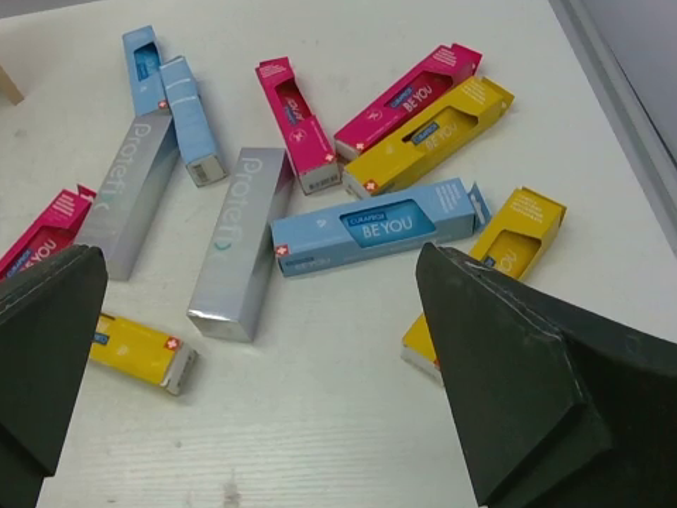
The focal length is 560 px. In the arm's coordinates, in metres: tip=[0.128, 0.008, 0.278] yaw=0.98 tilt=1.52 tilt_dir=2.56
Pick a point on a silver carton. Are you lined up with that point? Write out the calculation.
Silver carton: pixel (232, 284)
Spot straight below the gripper: (346, 450)
Error right in the picture ≈ -0.074 m
Error up in the picture ≈ 0.114 m
Picture right, in the arm's axes = (cos(yaw), sin(yaw)) = (cos(0.98), sin(0.98)) = (0.557, 0.830)
Picture up, in the arm's axes = (-sin(yaw), cos(yaw)) = (-0.830, 0.557)
Move = error right · picture right + error up · picture up = -0.074 · (0.557, 0.830) + 0.114 · (-0.830, 0.557) = (-0.136, 0.002) m
Target = tip + move = (0.128, 0.008) + (-0.136, 0.002) = (-0.008, 0.010) m
Distance to move = √((-0.136)² + 0.002²) = 0.136 m
Lined up (within 0.02 m)? 0.136 ≥ 0.02, so no
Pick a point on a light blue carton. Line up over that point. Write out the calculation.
Light blue carton: pixel (382, 225)
Spot straight below the gripper: (346, 450)
Error right in the picture ≈ 0.046 m
Error up in the picture ≈ 0.160 m
Picture right, in the arm's axes = (cos(yaw), sin(yaw)) = (cos(0.98), sin(0.98)) = (0.557, 0.830)
Picture up, in the arm's axes = (-sin(yaw), cos(yaw)) = (-0.830, 0.557)
Move = error right · picture right + error up · picture up = 0.046 · (0.557, 0.830) + 0.160 · (-0.830, 0.557) = (-0.107, 0.127) m
Target = tip + move = (0.128, 0.008) + (-0.107, 0.127) = (0.021, 0.135) m
Distance to move = √((-0.107)² + 0.127²) = 0.166 m
Lined up to begin with (within 0.02 m)? 0.166 ≥ 0.02, so no
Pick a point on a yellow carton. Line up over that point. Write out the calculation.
Yellow carton: pixel (464, 112)
Spot straight below the gripper: (346, 450)
Error right in the picture ≈ 0.130 m
Error up in the picture ≈ 0.262 m
Picture right, in the arm's axes = (cos(yaw), sin(yaw)) = (cos(0.98), sin(0.98)) = (0.557, 0.830)
Picture up, in the arm's axes = (-sin(yaw), cos(yaw)) = (-0.830, 0.557)
Move = error right · picture right + error up · picture up = 0.130 · (0.557, 0.830) + 0.262 · (-0.830, 0.557) = (-0.145, 0.254) m
Target = tip + move = (0.128, 0.008) + (-0.145, 0.254) = (-0.017, 0.262) m
Distance to move = √((-0.145)² + 0.254²) = 0.292 m
Lined up to begin with (within 0.02 m)? 0.292 ≥ 0.02, so no
